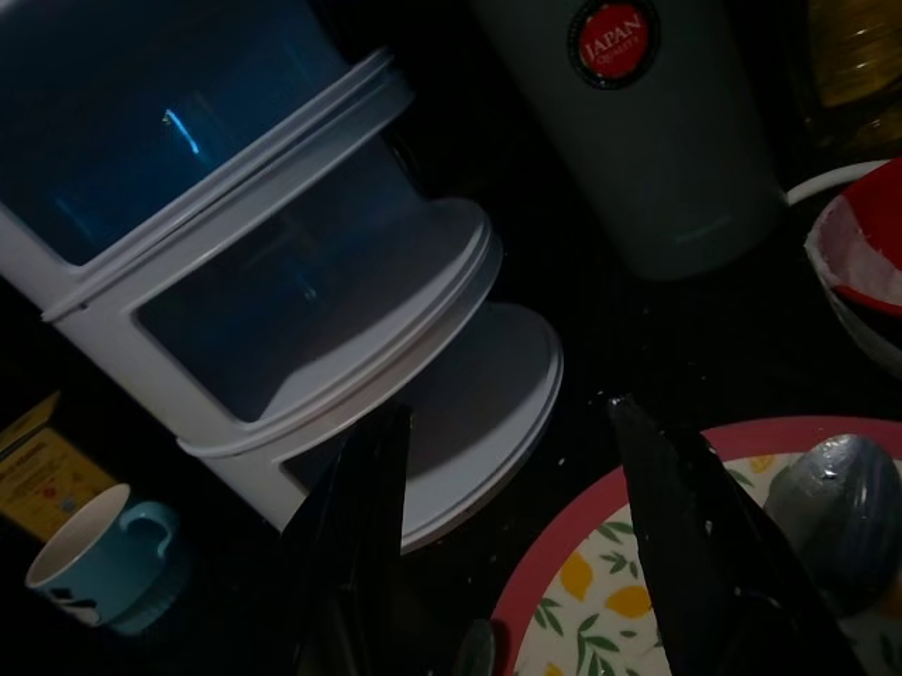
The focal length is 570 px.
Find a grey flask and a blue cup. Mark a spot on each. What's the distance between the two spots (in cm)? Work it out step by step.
Grey flask: pixel (663, 142), depth ≈ 33.1 cm
Blue cup: pixel (100, 564), depth ≈ 38.1 cm
Gap in the image plane ≈ 44.9 cm
Depth gap = 38.1 − 33.1 = 5.0 cm
Total distance = √(gap in the image plane² + depth gap²) = √(44.9² + 5.0²) = 45.2 cm
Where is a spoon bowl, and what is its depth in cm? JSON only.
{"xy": [832, 502], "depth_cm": 18.8}
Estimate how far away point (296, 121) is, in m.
0.240
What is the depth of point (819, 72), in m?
0.384
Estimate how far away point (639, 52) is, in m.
0.303
